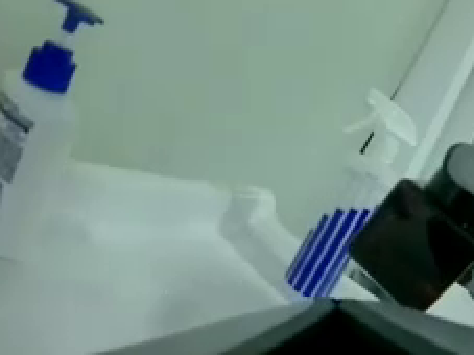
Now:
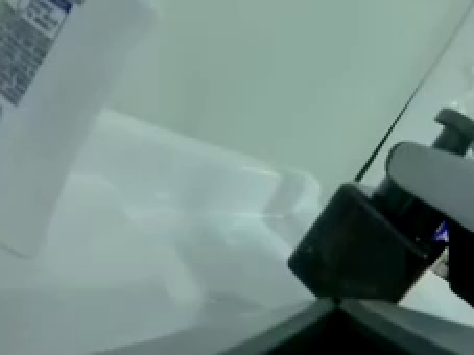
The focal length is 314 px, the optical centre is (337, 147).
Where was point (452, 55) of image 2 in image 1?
[428, 55]
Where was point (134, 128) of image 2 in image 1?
[99, 174]
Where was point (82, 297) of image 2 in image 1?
[61, 294]
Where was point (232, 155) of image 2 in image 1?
[186, 183]
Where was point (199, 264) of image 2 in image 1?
[150, 271]
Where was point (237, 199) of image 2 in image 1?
[191, 219]
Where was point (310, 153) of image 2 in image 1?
[288, 164]
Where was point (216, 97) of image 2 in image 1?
[187, 126]
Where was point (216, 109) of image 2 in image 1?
[188, 136]
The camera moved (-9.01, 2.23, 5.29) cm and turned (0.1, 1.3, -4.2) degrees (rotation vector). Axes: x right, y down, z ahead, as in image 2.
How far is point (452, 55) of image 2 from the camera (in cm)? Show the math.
In image 1: (428, 55)
Lens distortion: too large to triangulate
Depth by eye ~ 122.3 cm
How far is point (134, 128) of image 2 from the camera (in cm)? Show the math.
In image 1: (99, 174)
Lens distortion: too large to triangulate
Depth by eye ~ 19.9 cm
